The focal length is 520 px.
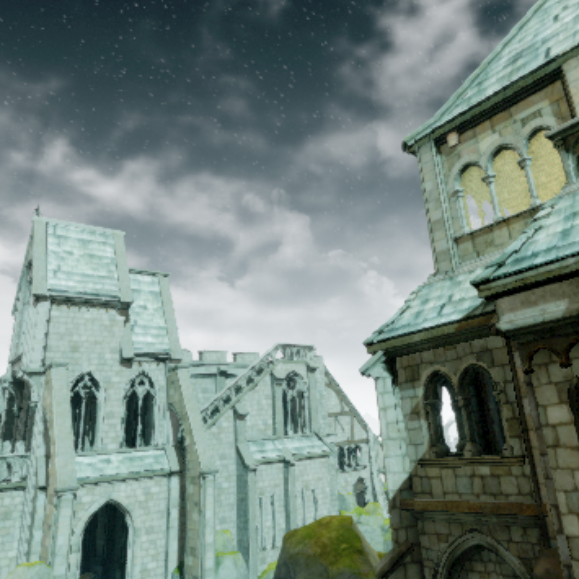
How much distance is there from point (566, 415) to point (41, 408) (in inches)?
1125

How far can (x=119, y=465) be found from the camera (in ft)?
102

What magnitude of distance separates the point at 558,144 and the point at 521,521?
6927 millimetres

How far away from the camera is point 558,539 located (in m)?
7.76

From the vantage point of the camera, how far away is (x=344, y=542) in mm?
24443

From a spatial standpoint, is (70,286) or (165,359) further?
(165,359)

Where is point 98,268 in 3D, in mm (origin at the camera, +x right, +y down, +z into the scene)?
(-11812, -1578, 34135)

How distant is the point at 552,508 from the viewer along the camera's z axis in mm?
7873

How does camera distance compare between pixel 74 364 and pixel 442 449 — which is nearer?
pixel 442 449

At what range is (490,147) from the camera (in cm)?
1235

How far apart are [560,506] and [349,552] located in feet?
60.3

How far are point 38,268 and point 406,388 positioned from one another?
2586 centimetres

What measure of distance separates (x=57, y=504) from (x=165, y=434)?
8.75 meters

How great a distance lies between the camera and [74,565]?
28812 millimetres

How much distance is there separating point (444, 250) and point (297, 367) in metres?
29.0

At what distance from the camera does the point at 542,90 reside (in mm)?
11315

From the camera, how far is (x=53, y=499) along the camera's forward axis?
84.5 ft

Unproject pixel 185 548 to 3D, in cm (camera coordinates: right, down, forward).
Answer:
(-577, 1460, 3287)

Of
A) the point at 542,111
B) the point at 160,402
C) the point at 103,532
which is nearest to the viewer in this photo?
the point at 542,111

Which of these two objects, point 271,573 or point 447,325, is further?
point 271,573

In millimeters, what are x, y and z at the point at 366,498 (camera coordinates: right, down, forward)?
(6764, 17383, 46509)

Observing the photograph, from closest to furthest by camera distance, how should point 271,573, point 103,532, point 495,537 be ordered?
point 495,537
point 271,573
point 103,532

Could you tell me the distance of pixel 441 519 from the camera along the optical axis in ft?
37.4
